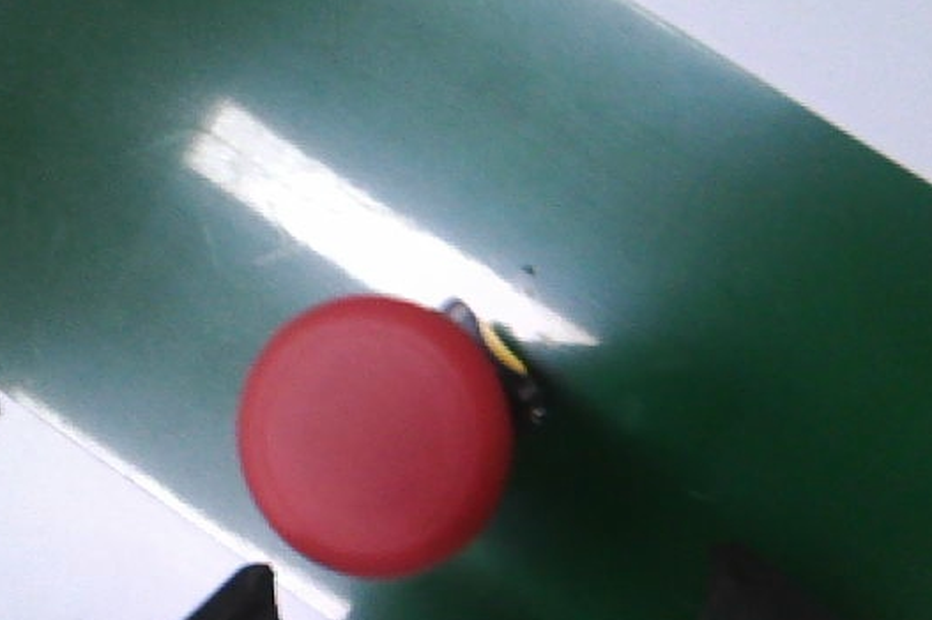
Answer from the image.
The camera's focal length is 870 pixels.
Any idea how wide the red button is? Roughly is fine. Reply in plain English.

Roughly 0.04 metres.

